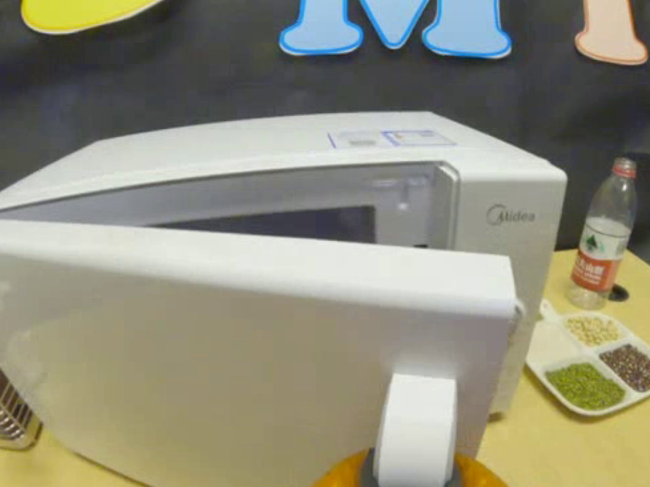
distance from camera to the handle @ x=416, y=435 (centimetres)? Leave out the unit.

10.9

distance from camera to the door @ x=215, y=359 (centimetres)? Leave out the unit.

15.4

distance from camera to the microwave @ x=401, y=186 (centimetres)? Leave out the unit.

27.0

distance from camera to the surface at x=542, y=194 (centimetres)? Leave out the unit.

24.5

distance from camera to the surface at x=60, y=152 (centimetres)? Leave out the unit.

51.5

